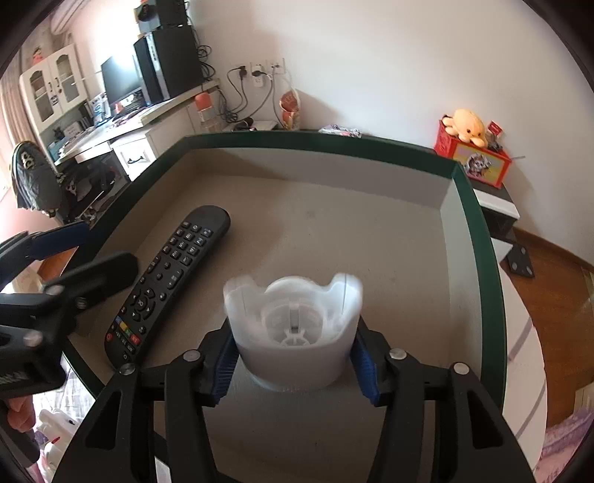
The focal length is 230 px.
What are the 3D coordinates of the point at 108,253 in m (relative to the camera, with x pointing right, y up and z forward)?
(-0.162, 0.001, 0.154)

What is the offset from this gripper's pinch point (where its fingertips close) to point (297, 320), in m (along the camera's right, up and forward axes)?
(0.001, 0.010, -0.040)

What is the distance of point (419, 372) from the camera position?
2.48 inches

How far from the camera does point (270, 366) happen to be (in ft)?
0.27

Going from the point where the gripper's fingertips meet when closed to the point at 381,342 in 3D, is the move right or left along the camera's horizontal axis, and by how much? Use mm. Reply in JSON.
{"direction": "right", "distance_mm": 35}

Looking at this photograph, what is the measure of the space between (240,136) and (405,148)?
15.3cm

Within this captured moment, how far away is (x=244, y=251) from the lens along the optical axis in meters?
0.17

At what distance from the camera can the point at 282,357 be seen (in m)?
0.08

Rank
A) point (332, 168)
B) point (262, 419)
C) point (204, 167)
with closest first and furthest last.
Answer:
point (262, 419)
point (332, 168)
point (204, 167)

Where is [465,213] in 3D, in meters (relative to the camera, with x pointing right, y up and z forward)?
(0.123, 0.029, 0.128)

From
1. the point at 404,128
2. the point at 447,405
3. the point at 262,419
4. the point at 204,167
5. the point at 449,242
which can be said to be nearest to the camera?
the point at 447,405

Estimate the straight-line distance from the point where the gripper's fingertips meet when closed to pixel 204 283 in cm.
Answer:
7.4

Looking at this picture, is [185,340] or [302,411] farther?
[185,340]

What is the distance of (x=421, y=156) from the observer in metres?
0.16

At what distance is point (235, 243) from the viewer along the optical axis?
0.18m

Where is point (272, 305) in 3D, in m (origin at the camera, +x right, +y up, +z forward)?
(-0.008, -0.021, 0.093)

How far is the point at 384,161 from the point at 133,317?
9.13 inches

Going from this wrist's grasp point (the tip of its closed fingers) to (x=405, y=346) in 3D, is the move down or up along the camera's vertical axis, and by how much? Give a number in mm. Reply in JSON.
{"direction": "down", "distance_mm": 19}

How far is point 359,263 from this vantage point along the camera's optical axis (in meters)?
0.16

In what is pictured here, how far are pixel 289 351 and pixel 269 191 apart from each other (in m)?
0.17

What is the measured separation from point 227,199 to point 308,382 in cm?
18.4

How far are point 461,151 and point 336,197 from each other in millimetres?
851

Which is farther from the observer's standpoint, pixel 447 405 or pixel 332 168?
pixel 332 168

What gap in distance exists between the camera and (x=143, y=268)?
0.559ft

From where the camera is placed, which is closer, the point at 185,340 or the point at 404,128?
the point at 185,340

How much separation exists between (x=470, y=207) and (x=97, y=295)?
0.22 meters

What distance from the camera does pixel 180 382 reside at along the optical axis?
0.06 metres
